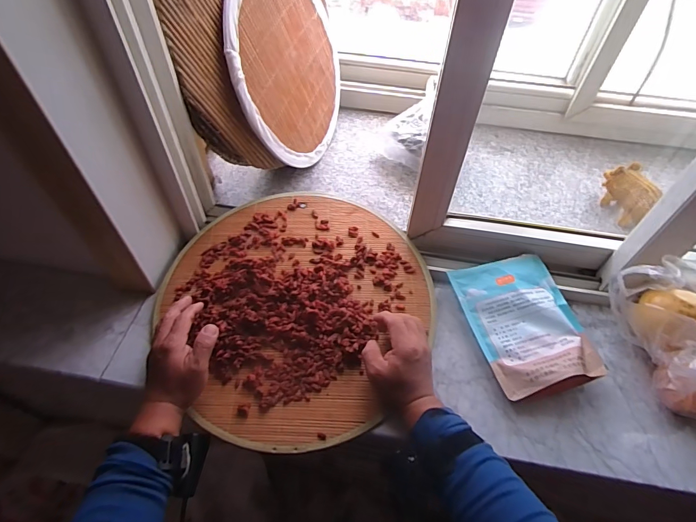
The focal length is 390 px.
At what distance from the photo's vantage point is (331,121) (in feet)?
2.942

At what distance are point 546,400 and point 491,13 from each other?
47.1cm

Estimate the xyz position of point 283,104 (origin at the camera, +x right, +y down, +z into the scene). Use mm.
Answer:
(-118, -284, 718)

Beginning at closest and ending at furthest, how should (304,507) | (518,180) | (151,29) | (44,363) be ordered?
(151,29) < (44,363) < (518,180) < (304,507)

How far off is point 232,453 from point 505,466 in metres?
0.608

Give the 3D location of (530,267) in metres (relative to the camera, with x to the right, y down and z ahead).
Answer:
(0.287, 0.011, 0.619)

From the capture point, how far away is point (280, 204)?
68.7 cm

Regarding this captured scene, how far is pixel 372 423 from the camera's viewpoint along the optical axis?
1.635ft

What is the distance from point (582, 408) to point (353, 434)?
311 mm

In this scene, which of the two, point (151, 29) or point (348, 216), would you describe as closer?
point (151, 29)

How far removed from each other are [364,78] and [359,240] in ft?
1.681

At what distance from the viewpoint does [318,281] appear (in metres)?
0.596

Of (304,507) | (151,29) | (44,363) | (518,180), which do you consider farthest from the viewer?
(304,507)

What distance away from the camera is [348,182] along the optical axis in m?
0.816

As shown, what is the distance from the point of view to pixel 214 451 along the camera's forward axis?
32.06 inches

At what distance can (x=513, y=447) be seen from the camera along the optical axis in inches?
19.43

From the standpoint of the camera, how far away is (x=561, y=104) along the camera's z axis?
0.897 meters

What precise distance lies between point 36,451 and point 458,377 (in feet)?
3.638

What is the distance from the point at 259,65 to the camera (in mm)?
653

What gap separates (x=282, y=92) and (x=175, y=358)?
0.493 metres

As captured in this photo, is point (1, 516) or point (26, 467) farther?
point (26, 467)

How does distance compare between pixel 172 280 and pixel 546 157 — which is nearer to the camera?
pixel 172 280

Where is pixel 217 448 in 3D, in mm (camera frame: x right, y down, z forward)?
(-270, 388, 813)
